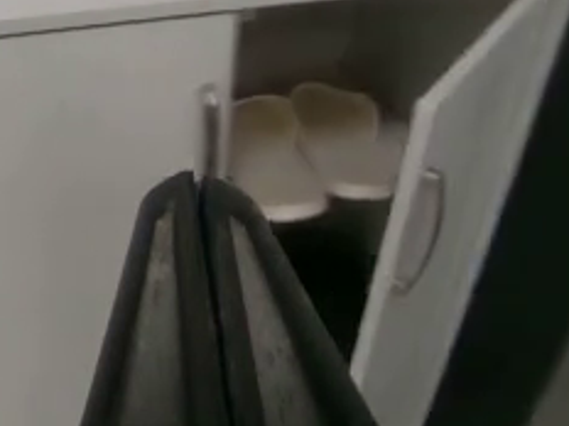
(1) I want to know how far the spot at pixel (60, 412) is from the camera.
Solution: 62.0 cm
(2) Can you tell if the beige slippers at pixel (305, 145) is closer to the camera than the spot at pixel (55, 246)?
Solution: no
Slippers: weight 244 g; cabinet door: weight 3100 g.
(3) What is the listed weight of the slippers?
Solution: 244 g
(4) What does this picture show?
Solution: A dark gripper is in front of a white cabinet with one door open and a pair of pale slippers inside.
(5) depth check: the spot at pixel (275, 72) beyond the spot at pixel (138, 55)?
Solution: yes
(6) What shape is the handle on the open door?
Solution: It is a curved, bow-like bar.
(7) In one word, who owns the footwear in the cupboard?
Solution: Unknown
